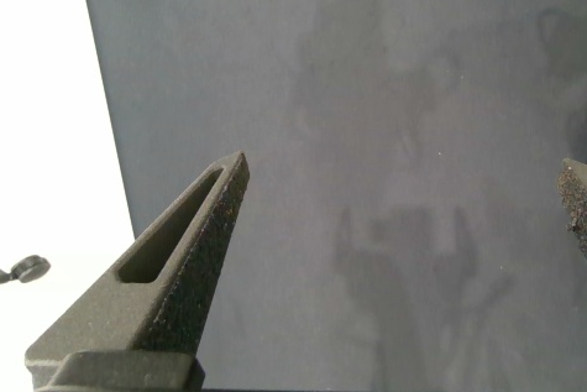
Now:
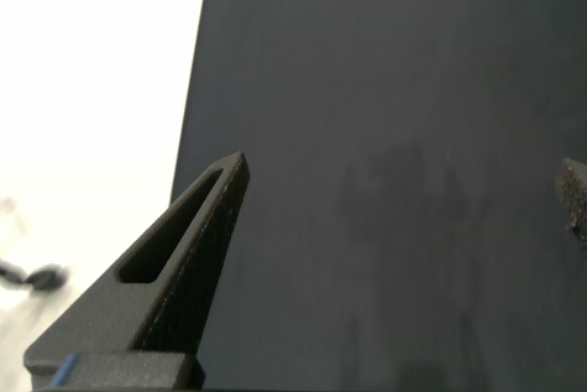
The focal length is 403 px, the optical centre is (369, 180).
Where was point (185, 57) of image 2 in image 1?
[95, 74]
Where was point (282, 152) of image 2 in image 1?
[250, 183]
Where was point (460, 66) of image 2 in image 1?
[437, 37]
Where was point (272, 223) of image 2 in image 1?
[261, 266]
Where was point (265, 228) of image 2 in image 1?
[254, 272]
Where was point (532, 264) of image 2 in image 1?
[541, 265]
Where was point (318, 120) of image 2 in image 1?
[281, 136]
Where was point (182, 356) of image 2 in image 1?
on the gripper
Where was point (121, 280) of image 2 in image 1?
on the gripper
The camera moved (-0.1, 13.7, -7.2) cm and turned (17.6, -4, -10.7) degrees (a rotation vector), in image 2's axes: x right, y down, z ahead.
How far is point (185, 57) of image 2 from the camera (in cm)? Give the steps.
In image 1: (95, 74)
Lens distortion: small
Corrected for the turn = (95, 74) rotated by (-17.6, 4, 10.7) degrees = (157, 159)
Parallax in y = 159 - 57 = 102 px
Pixels from centre = 159 - 180 = -21 px
Depth = (focal length × move down - pixels from centre × move ahead) / parallax = (403 × 13.7 - (-21) × (-7.2)) / 102 = (5521.1 - 151.2) / 102 = 5369.9 / 102 = 52.6 cm
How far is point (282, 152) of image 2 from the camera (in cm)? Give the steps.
In image 1: (250, 183)
Lens distortion: small
Corrected for the turn = (250, 183) rotated by (-17.6, 4, 10.7) degrees = (265, 288)
Parallax in y = 288 - 152 = 136 px
Pixels from centre = 288 - 180 = 108 px
Depth = (focal length × move down - pixels from centre × move ahead) / parallax = (403 × 13.7 - 108 × (-7.2)) / 136 = (5521.1 - (-777.6)) / 136 = 6298.7 / 136 = 46.3 cm
